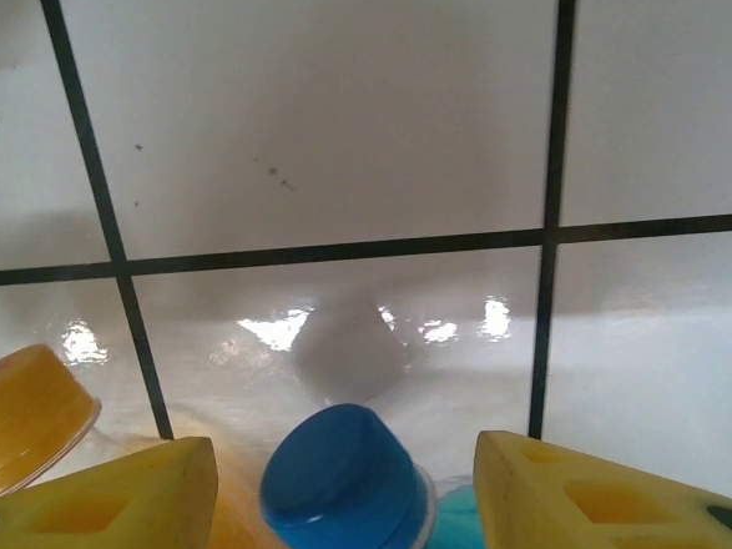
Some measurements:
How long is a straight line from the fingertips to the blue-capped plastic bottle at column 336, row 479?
The blue-capped plastic bottle at column 336, row 479 is 0.4 cm away.

